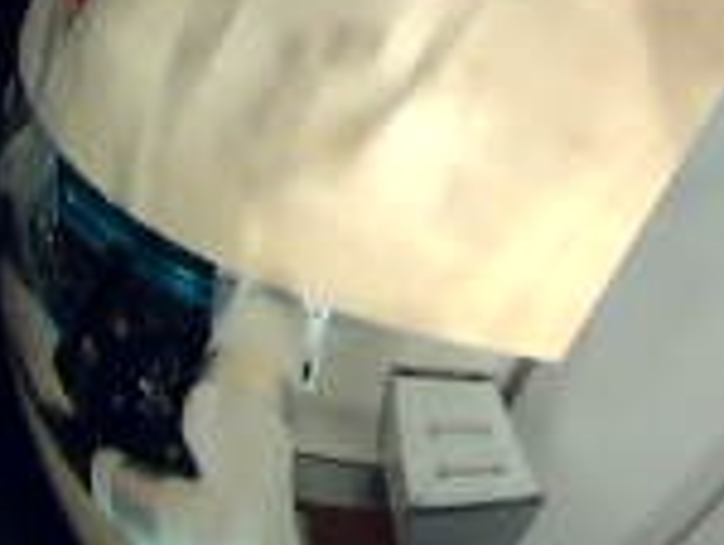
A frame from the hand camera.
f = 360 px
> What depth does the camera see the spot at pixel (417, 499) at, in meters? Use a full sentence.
The z-distance from the camera to the spot at pixel (417, 499) is 0.982 meters.
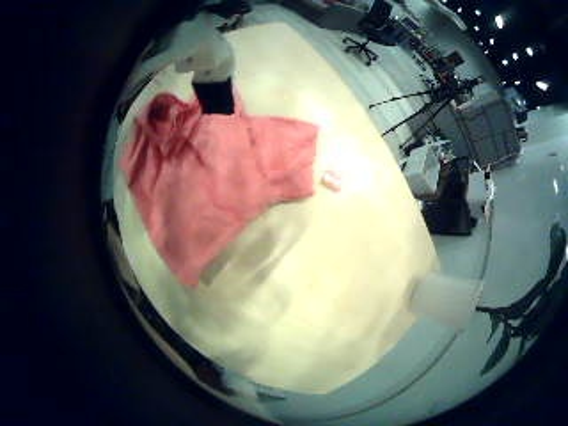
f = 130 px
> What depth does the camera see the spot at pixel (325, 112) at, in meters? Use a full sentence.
The z-distance from the camera to the spot at pixel (325, 112) is 0.267 meters.
